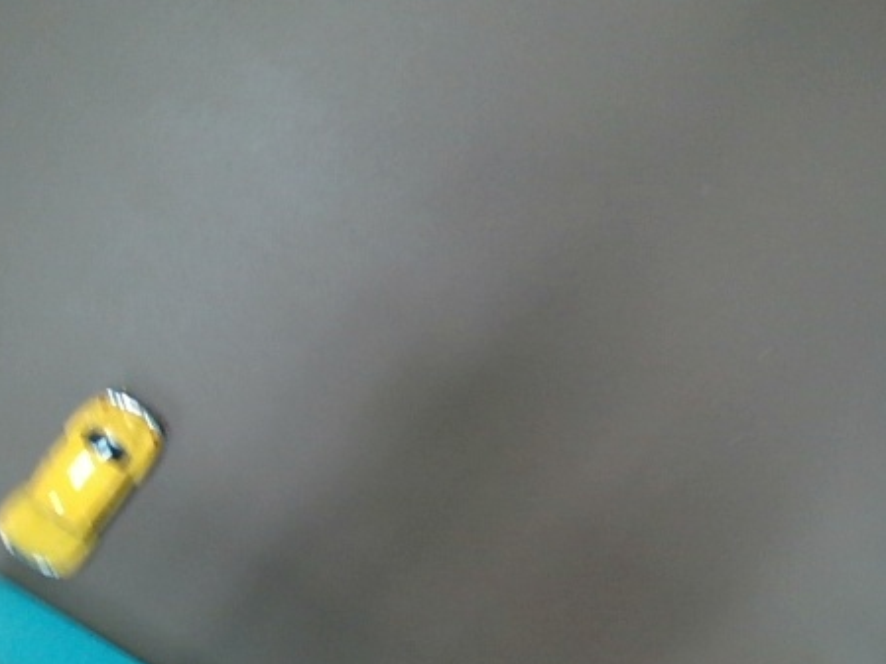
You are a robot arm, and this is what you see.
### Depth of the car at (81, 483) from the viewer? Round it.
36 cm

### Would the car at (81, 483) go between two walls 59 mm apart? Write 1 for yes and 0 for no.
1

